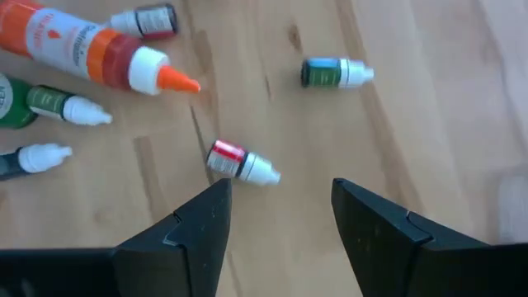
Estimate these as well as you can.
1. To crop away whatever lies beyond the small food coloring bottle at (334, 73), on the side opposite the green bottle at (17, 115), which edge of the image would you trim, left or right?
Right.
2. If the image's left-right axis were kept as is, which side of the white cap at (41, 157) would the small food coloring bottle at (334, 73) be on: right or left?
Right.
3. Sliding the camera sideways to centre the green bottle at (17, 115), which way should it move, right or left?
Left.
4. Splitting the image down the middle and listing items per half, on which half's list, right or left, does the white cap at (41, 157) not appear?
Right.
